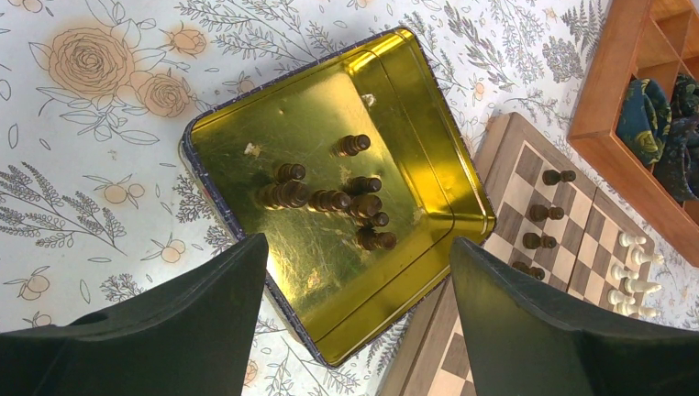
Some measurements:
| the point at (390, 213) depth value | 0.316 m |
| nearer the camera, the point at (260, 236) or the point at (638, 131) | The point at (260, 236) |
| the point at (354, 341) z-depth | 0.249 m |
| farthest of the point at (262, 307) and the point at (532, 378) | The point at (262, 307) |
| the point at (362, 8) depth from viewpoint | 0.312 m |
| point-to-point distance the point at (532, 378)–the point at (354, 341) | 0.184 m |
